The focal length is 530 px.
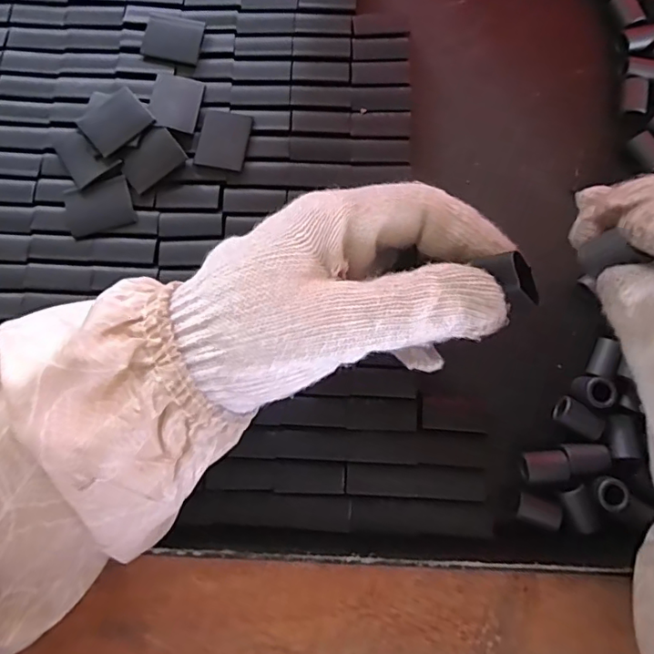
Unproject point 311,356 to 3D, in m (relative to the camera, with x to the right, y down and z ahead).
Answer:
(-0.005, 0.009, 0.176)

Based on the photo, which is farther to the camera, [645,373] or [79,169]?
[79,169]

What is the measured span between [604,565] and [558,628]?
44mm

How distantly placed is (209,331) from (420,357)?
0.080 m

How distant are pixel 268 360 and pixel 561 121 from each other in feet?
0.739

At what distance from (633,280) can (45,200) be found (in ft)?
0.884

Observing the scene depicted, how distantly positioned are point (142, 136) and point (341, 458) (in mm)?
190

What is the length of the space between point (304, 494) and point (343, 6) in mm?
258

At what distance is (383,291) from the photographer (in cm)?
17.8

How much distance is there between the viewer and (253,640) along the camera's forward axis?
0.274m

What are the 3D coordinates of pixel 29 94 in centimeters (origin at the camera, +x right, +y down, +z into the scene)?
(-16.3, -12.8, 27.4)

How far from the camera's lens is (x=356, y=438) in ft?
0.864

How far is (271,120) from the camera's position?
271mm

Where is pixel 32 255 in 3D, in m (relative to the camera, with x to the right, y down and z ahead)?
(-0.151, -0.038, 0.269)

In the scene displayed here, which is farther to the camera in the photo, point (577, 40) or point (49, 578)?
point (577, 40)

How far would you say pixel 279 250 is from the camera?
0.591 ft

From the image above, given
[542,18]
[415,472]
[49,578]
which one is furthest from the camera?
[542,18]

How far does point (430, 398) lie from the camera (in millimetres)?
264

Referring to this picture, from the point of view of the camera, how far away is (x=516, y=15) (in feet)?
0.950

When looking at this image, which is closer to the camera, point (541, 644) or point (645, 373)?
point (645, 373)

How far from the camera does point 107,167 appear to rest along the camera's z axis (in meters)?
0.265

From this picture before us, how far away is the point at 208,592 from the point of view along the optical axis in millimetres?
276

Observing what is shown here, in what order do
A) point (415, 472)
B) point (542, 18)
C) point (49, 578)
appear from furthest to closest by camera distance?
point (542, 18)
point (415, 472)
point (49, 578)
